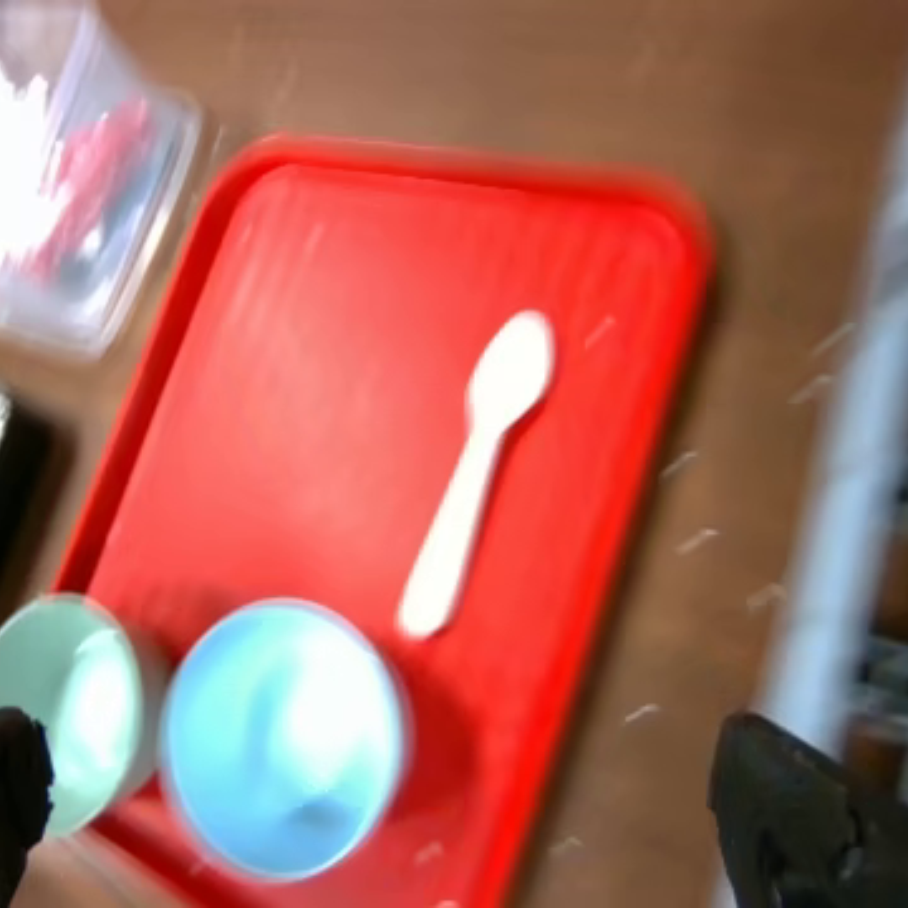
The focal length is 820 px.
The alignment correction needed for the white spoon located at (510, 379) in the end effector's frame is 0.063 m right and 0.062 m down.
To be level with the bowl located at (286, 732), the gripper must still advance 0.240 m.
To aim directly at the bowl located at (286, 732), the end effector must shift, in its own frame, down.
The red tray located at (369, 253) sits 0.392 m from the gripper's fingertips.
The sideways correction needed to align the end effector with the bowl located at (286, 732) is 0.046 m left.
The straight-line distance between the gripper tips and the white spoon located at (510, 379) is 0.317 m.
